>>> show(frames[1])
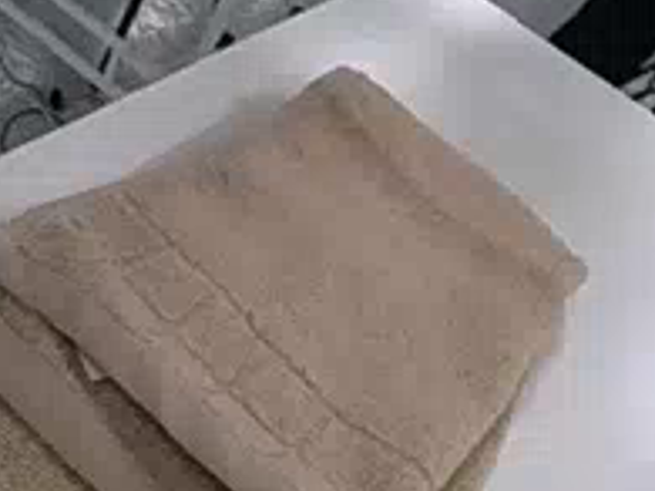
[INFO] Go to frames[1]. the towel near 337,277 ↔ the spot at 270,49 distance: 20 centimeters.
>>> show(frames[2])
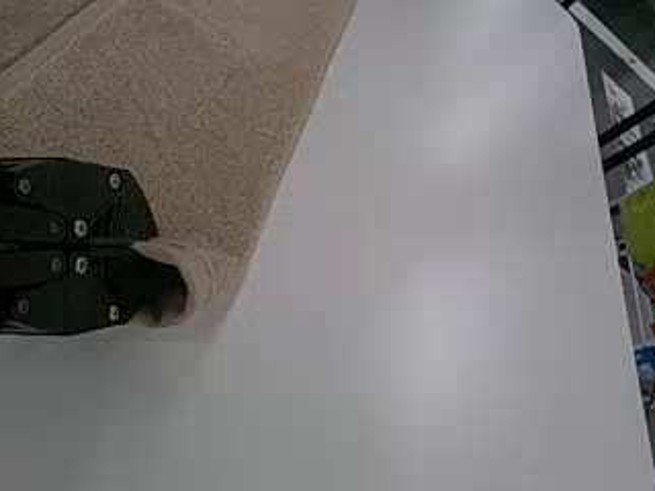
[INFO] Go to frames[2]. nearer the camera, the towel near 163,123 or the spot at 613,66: The towel near 163,123.
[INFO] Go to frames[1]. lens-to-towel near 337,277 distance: 31 centimeters.
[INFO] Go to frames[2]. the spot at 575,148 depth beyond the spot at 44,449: 41 centimeters.
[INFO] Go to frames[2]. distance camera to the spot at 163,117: 24 centimeters.
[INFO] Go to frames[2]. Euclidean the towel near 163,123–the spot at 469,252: 24 centimeters.
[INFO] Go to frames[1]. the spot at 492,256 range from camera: 37 centimeters.
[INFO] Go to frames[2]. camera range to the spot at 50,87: 22 centimeters.
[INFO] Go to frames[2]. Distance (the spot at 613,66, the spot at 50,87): 532 centimeters.
